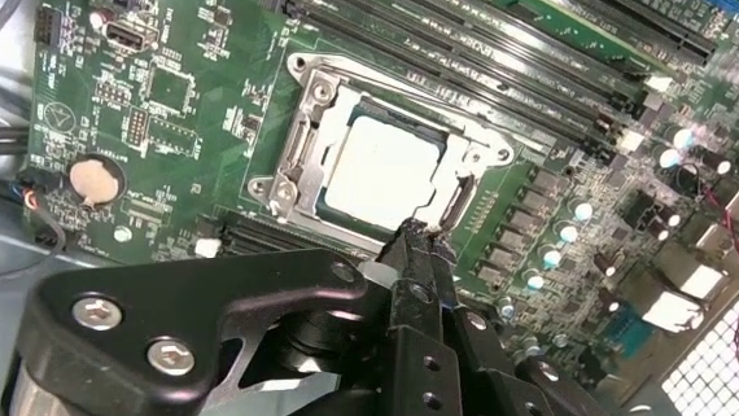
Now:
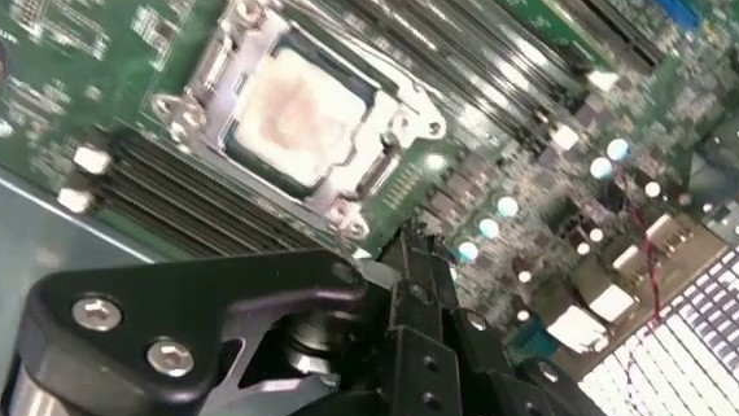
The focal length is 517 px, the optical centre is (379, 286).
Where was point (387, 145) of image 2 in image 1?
[462, 180]
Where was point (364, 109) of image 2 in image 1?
[438, 153]
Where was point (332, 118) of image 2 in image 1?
[410, 167]
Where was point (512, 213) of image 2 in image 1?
[588, 215]
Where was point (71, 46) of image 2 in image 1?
[173, 153]
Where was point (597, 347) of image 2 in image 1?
[693, 325]
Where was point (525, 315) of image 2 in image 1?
[616, 305]
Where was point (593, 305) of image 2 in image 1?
[681, 286]
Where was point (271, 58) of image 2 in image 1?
[348, 128]
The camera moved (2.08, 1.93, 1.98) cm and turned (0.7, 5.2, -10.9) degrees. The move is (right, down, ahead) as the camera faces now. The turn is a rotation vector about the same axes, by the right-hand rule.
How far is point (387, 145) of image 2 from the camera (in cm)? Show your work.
Match in image 1: (462, 180)
Lens distortion: small
Without the rotation = (462, 180) rotated by (-0.7, -5.2, 10.9) degrees = (432, 201)
Disparity in y = 201 - 145 = 56 px
Pixels from centre = 201 - 286 = -85 px
Depth = (focal length * move down - pixels from centre * move ahead) / disparity = (517 * 1.93 - (-85) * 1.98) / 56 = (997.81 - (-168.3)) / 56 = 1166.11 / 56 = 20.8 cm
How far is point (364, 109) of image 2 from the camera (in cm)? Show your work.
Match in image 1: (438, 153)
Lens distortion: small
Without the rotation = (438, 153) rotated by (-0.7, -5.2, 10.9) degrees = (414, 170)
Disparity in y = 170 - 109 = 61 px
Pixels from centre = 170 - 286 = -116 px
Depth = (focal length * move down - pixels from centre * move ahead) / disparity = (517 * 1.93 - (-116) * 1.98) / 61 = (997.81 - (-229.68)) / 61 = 1227.49 / 61 = 20.1 cm
